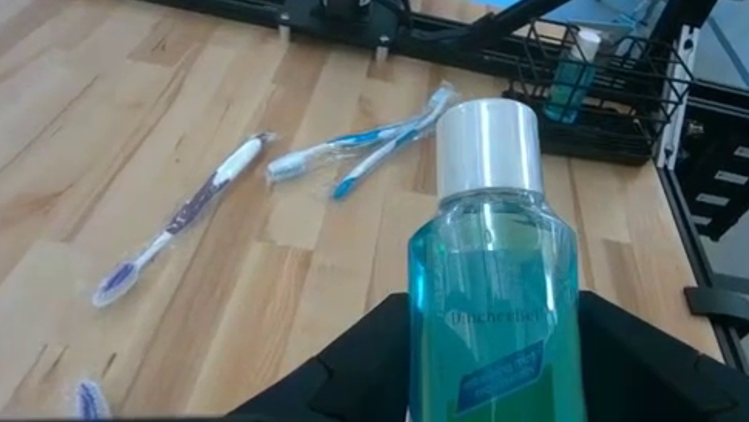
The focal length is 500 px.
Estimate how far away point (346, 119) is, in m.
0.477
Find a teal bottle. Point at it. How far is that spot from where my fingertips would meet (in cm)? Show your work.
Where the fingertips would meet: at (495, 311), depth: about 11.0 cm
Teal bottle: at (491, 347), depth: about 8.9 cm
Forward = object depth - fingertip depth = 8.9 - 11.0 = -2.1 cm
Right of the fingertips: about -0.3 cm
Down from the fingertips: about 0.3 cm
Distance = sqrt(forward^2 + right^2 + down^2) = sqrt((-2.1)^2 + (-0.3)^2 + 0.3^2) = 2.1 cm
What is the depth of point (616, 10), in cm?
282.8
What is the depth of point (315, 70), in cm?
51.8
